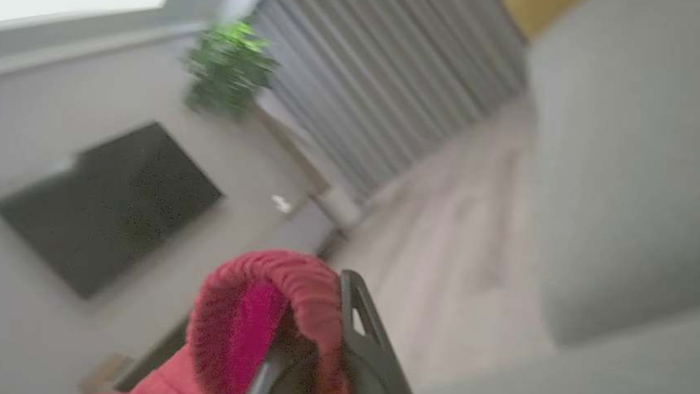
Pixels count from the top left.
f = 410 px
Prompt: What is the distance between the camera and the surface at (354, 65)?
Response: around 3.71 meters

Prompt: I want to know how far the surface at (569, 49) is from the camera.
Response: around 1.37 meters

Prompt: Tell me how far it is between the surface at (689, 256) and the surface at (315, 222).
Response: around 2.74 meters

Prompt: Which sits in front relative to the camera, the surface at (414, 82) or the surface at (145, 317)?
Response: the surface at (145, 317)

